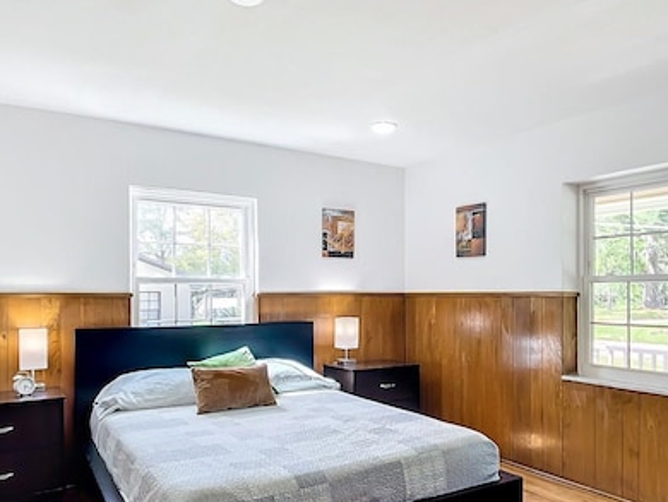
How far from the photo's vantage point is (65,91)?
11.2 feet

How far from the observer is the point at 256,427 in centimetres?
291

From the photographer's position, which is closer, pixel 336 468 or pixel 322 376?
pixel 336 468

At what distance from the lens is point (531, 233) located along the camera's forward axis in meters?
4.05

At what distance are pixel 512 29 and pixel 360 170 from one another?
2661 millimetres

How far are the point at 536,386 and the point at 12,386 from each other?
136 inches

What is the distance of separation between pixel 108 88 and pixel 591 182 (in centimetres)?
312

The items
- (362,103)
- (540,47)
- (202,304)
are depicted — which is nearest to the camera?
(540,47)

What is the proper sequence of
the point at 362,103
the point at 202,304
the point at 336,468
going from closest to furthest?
the point at 336,468, the point at 362,103, the point at 202,304

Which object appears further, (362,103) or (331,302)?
(331,302)

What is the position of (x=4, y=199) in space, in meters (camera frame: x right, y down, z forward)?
(-2.05, -0.32, 3.64)

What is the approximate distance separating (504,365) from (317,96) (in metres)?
2.38

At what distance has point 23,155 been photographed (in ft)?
12.2

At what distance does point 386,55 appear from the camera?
284cm

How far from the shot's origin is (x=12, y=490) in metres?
3.15

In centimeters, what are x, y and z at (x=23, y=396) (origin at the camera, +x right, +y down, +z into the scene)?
(-179, 85, 332)

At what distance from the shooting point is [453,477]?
2530 mm

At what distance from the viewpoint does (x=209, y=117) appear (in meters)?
3.89

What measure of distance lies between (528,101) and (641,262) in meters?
1.26

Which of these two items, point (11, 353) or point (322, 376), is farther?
point (322, 376)

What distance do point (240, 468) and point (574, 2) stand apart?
229 cm

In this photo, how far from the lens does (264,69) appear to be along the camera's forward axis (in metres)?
3.03

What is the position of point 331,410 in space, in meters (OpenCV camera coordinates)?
(-0.01, 0.94, 3.30)
